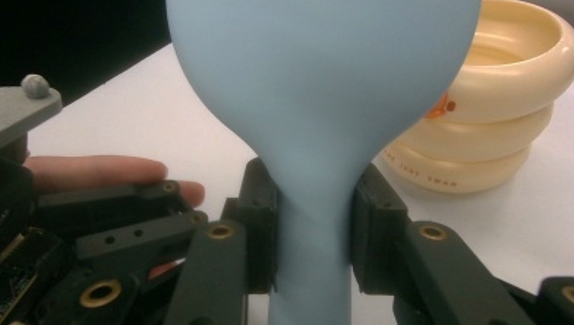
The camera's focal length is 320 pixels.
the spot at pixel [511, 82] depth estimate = 6 inches.
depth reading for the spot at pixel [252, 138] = 3 inches.
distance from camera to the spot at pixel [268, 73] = 3 inches.
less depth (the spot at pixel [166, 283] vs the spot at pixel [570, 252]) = The spot at pixel [166, 283].
